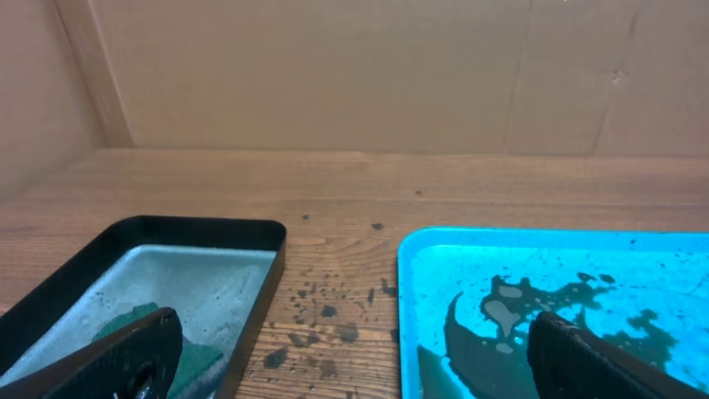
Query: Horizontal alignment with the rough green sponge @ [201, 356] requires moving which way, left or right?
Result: left
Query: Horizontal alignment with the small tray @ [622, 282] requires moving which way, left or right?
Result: right
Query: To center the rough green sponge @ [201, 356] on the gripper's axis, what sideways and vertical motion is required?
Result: Go 4.1 in left and 5.0 in down.
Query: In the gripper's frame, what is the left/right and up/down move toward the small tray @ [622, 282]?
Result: Go 9.7 in right and 5.5 in down.
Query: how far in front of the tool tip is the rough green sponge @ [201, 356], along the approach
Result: About 3.9 in along the axis.
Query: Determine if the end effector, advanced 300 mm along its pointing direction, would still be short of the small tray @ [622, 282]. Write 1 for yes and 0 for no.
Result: 0
